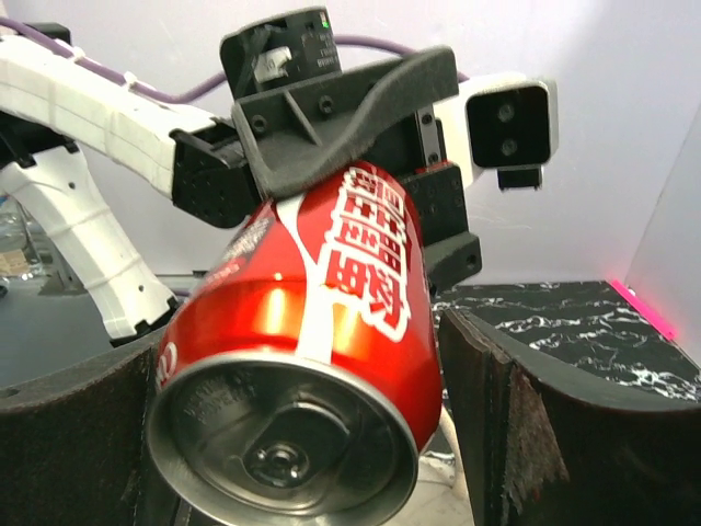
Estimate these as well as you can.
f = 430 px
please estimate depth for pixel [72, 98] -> 0.321 metres
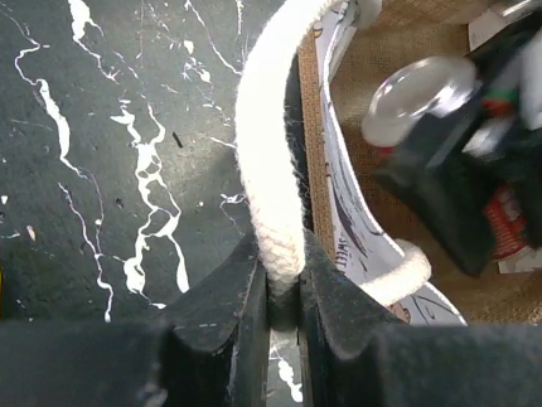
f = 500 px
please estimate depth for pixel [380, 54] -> 0.335 metres
